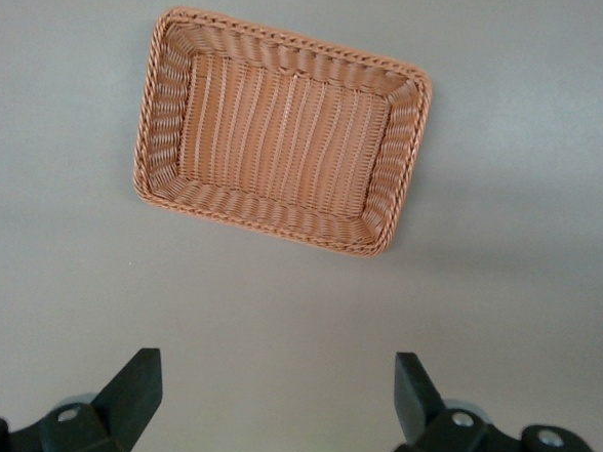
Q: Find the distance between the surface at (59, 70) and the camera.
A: 54.0 cm
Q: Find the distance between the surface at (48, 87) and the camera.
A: 54.6 cm
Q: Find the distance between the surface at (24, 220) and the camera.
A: 58.9 cm
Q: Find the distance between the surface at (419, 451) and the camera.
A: 8.7 cm
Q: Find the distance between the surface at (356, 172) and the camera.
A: 55.8 cm
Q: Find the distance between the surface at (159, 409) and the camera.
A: 65.5 cm
